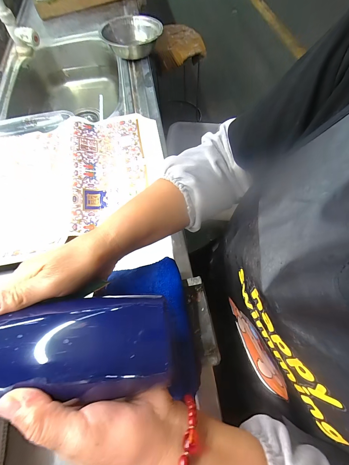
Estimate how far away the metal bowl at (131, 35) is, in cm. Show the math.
Opposite edges: (99, 33), (162, 33)
True size ≈ 17.3 cm
Size in pixels = 162 - 99 = 63 px
Focal length ≈ 210 px
Depth = focal length · true size / size in pixels = 210 · 17.3 / 63 = 57.7 cm
